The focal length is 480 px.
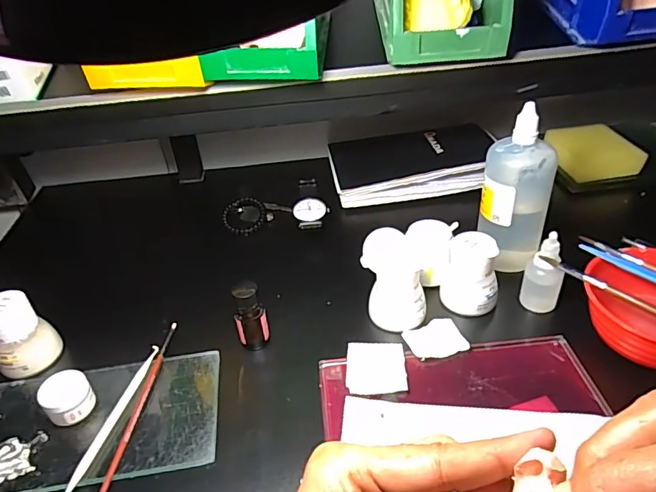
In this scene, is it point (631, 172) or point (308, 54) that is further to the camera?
point (631, 172)

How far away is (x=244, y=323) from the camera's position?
1.317ft

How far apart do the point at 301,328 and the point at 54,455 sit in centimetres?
20.7

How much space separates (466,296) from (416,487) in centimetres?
26.3

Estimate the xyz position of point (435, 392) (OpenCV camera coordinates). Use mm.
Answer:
(80, 108, 357)

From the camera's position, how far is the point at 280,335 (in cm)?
43.0

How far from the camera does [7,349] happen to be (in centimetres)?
39.0

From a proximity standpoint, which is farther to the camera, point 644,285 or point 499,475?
point 644,285

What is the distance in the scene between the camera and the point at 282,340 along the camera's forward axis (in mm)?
424

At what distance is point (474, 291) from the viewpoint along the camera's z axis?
42.0cm

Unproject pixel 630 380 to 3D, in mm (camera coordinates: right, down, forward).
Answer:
(245, 109, 390)

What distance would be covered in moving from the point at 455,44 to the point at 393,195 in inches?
8.05

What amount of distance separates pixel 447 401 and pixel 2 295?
36.4 centimetres

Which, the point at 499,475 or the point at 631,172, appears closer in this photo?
the point at 499,475

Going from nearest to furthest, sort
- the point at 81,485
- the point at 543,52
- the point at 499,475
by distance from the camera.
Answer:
1. the point at 499,475
2. the point at 81,485
3. the point at 543,52

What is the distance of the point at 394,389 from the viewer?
0.36m

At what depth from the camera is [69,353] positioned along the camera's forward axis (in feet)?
1.42

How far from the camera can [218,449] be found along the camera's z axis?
34.0cm

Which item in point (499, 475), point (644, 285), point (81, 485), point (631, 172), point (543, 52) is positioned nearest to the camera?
point (499, 475)

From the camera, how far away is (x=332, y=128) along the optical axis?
27.17 inches

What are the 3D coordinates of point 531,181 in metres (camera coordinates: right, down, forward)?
(0.174, -0.055, 0.413)

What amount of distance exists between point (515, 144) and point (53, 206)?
0.59 metres

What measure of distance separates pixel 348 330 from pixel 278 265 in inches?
4.64
